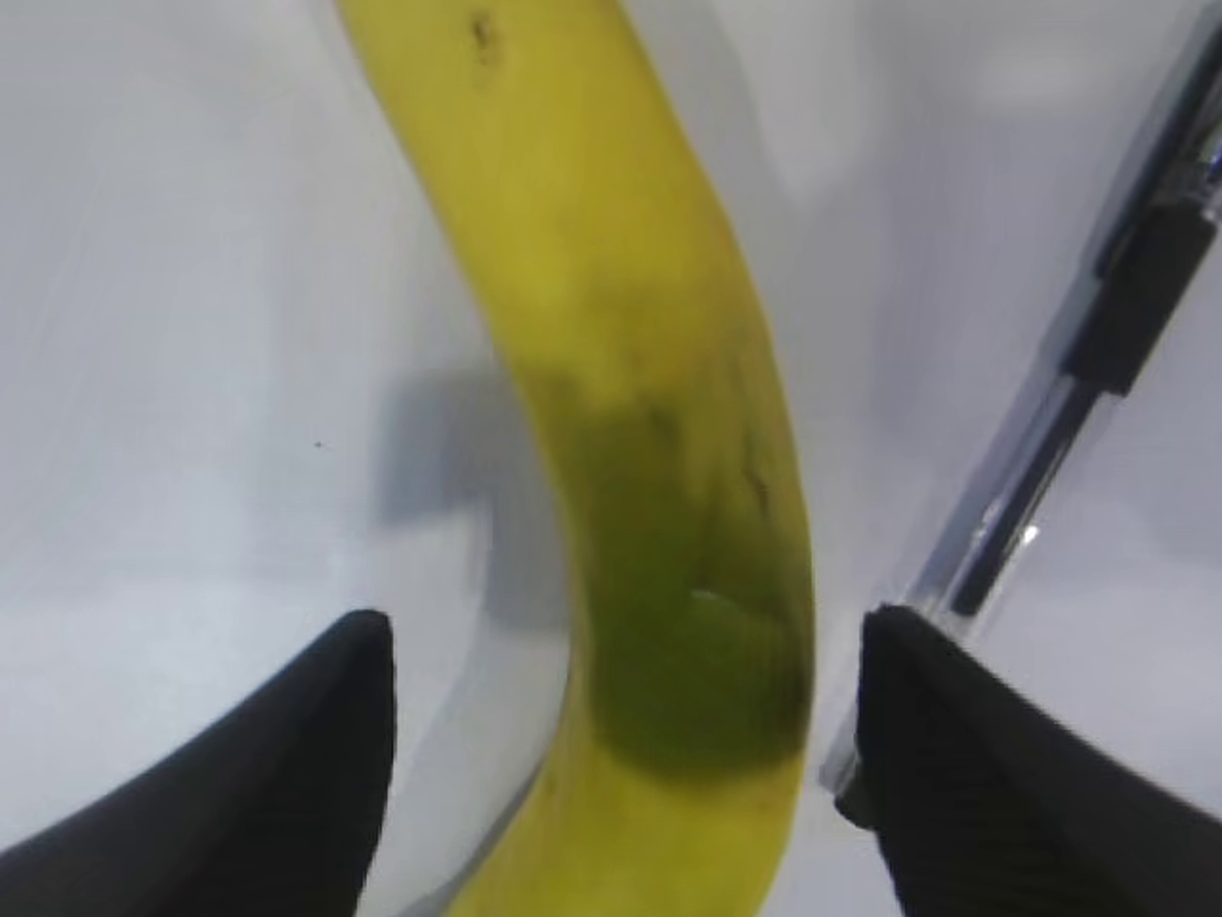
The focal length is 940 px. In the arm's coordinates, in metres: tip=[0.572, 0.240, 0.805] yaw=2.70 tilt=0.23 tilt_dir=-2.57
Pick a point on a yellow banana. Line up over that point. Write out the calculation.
Yellow banana: pixel (646, 430)
Spot straight below the gripper: (628, 674)
Offset right in the image ≈ 0.002 m
Offset up in the image ≈ 0.032 m
Image right, in the arm's axes = (cos(yaw), sin(yaw)) = (cos(2.70), sin(2.70)) = (-0.904, 0.427)
Image up, in the arm's axes = (-sin(yaw), cos(yaw)) = (-0.427, -0.904)
Move = offset right × image right + offset up × image up = 0.002 × (-0.904, 0.427) + 0.032 × (-0.427, -0.904) = (-0.015, -0.028) m
Target = tip + move = (0.572, 0.240) + (-0.015, -0.028) = (0.557, 0.212) m
Length of the move = √((-0.015)² + (-0.028)²) = 0.032 m
Already lined up (within 0.02 m)? 0.032 ≥ 0.02, so no
